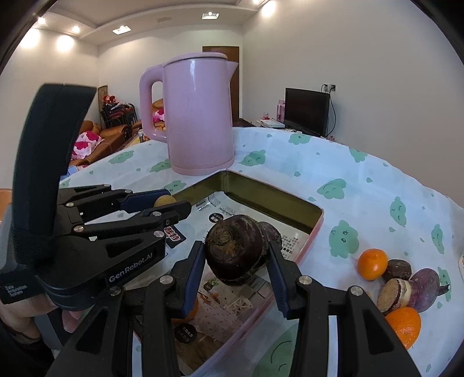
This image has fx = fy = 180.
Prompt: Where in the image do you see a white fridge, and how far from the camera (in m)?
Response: I don't see the white fridge anywhere in the frame.

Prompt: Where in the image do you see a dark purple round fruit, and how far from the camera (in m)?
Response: (236, 255), 0.10 m

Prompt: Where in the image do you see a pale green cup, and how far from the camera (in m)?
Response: There isn't a pale green cup in this view.

